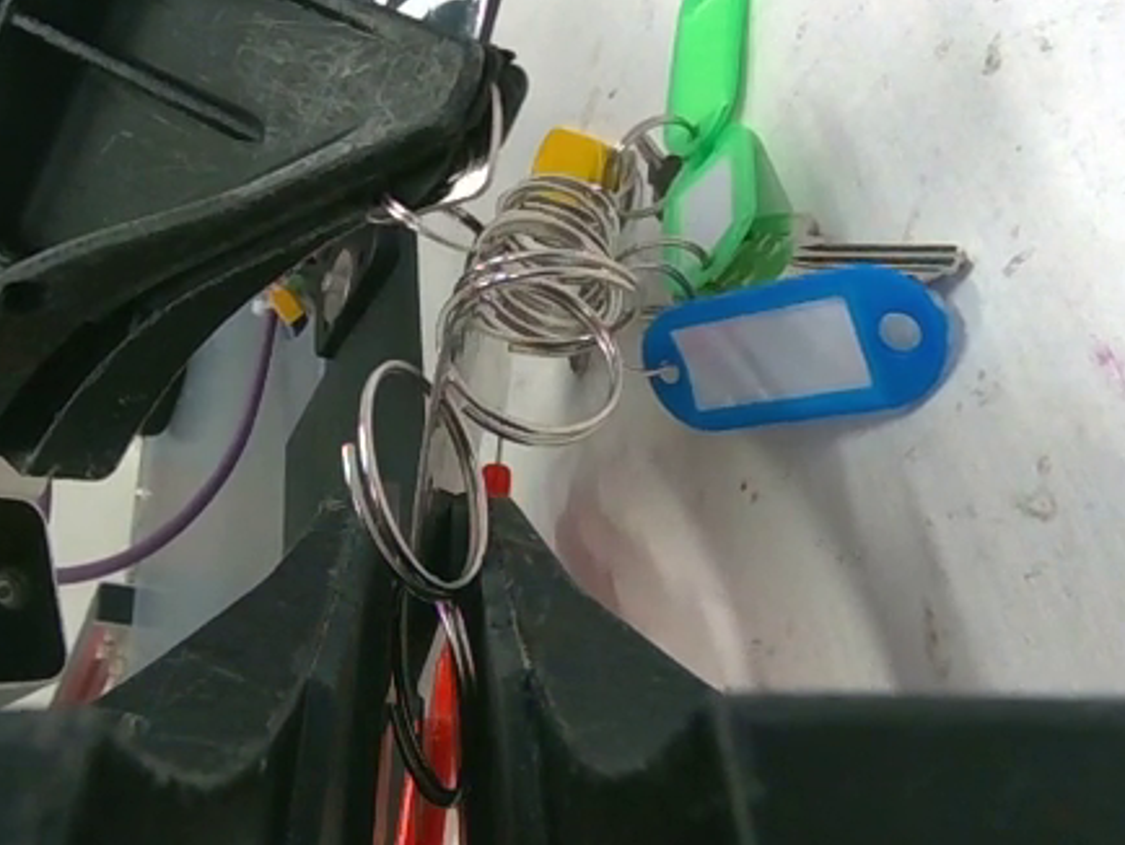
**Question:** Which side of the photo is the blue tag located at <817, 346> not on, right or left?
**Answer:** left

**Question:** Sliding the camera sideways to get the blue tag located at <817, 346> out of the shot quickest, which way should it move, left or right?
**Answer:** left

